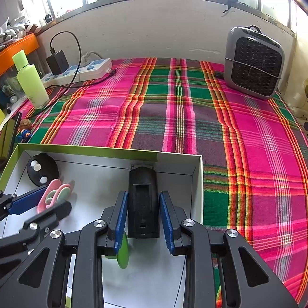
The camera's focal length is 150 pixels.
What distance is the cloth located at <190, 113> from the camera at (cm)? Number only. 19.5
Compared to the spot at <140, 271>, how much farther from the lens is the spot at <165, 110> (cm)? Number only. 10.5
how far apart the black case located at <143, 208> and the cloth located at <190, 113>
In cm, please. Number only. 14.5
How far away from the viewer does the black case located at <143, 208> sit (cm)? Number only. 10.8
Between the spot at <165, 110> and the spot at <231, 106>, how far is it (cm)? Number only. 11.4
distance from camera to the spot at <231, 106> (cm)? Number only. 20.8
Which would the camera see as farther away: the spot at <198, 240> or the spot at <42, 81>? spot at <42, 81>
